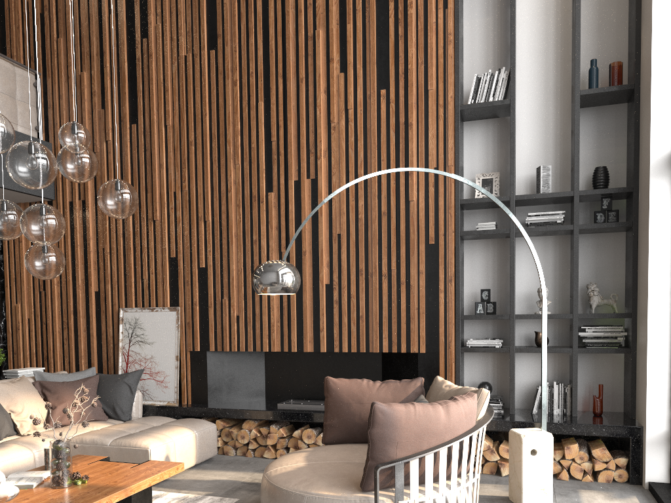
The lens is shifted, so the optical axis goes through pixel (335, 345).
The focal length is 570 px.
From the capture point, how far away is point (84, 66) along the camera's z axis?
6.03 meters

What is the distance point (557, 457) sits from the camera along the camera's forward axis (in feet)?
15.3

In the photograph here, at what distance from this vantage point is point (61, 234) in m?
3.32

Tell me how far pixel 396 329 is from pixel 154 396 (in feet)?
8.50

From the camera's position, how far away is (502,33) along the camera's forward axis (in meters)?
5.20

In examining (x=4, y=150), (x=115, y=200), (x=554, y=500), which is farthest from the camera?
(x=554, y=500)

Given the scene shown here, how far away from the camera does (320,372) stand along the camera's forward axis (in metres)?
5.89

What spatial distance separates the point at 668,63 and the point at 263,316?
12.5ft

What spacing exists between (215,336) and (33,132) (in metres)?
2.99

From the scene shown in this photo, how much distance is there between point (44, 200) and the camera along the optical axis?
626cm

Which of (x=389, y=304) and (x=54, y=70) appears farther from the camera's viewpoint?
(x=54, y=70)

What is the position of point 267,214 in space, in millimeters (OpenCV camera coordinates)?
(-649, -1248, 5491)

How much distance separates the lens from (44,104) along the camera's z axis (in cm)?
624

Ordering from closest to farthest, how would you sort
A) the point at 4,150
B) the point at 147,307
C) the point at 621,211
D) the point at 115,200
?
1. the point at 4,150
2. the point at 115,200
3. the point at 621,211
4. the point at 147,307

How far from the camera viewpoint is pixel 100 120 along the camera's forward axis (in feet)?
19.7

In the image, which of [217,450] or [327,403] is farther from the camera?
[217,450]

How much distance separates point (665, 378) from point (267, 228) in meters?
3.61

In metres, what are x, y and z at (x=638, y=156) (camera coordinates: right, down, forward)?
(2.44, -1.52, 4.61)

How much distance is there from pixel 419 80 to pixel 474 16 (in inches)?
38.4

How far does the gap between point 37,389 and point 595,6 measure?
6011 millimetres

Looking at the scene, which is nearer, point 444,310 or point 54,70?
point 444,310

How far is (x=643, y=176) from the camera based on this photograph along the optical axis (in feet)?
14.6

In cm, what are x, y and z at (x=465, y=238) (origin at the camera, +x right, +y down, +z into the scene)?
(119, -98, 524)
